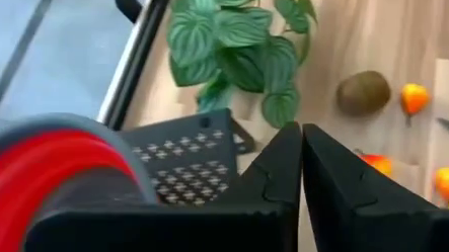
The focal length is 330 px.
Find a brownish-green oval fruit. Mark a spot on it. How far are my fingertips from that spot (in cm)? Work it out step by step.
Where the fingertips would meet: pixel (302, 144), depth: about 11.0 cm
Brownish-green oval fruit: pixel (363, 89), depth: about 38.8 cm
Ahead = object depth - fingertip depth = 38.8 - 11.0 = 27.8 cm
Right of the fingertips: about 9.8 cm
Down from the fingertips: about -1.6 cm
Distance = sqrt(ahead^2 + right^2 + down^2) = sqrt(27.8^2 + 9.8^2 + (-1.6)^2) = 29.5 cm
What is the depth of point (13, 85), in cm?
159.2
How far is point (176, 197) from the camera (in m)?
0.285
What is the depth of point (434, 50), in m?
0.433
